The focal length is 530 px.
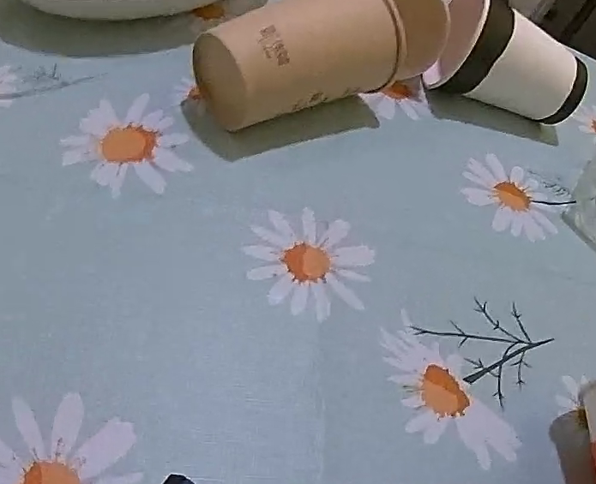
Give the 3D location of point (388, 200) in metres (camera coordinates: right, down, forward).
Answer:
(0.043, -0.020, 0.253)

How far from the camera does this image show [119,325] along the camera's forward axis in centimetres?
18.6

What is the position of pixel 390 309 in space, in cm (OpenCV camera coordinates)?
(3.8, 2.8, 21.4)

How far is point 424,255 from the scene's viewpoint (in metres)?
0.237

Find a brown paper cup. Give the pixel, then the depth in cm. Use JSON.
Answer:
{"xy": [307, 52], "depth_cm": 23.3}

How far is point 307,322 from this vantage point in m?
0.203

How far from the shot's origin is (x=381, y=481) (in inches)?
6.63

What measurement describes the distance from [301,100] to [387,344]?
0.402ft

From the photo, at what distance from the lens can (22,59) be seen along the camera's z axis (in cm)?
26.7

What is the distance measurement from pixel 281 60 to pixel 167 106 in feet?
0.226

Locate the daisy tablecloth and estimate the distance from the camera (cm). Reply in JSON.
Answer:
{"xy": [152, 294], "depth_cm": 19.7}

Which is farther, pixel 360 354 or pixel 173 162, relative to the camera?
pixel 173 162

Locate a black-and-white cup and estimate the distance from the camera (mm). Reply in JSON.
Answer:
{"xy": [514, 57], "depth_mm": 283}

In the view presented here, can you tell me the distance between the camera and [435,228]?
249 millimetres

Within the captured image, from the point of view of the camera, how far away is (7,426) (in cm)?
15.4

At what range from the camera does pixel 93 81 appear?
0.264m

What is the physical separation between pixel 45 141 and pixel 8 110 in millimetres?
38

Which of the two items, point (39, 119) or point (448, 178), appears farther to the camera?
point (448, 178)

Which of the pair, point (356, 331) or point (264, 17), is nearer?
point (356, 331)

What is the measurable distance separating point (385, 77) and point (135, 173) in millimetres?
134
